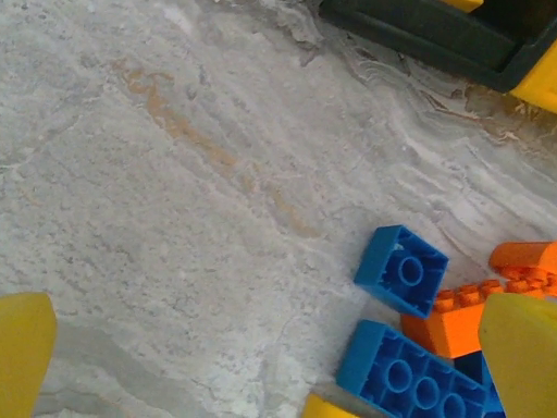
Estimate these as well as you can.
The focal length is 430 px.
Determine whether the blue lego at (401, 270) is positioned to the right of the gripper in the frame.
Yes

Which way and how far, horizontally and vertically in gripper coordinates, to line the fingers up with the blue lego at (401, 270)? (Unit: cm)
6.5 cm to the right, then 6.5 cm down

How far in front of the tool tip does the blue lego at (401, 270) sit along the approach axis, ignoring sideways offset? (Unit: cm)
Approx. 9.3 cm

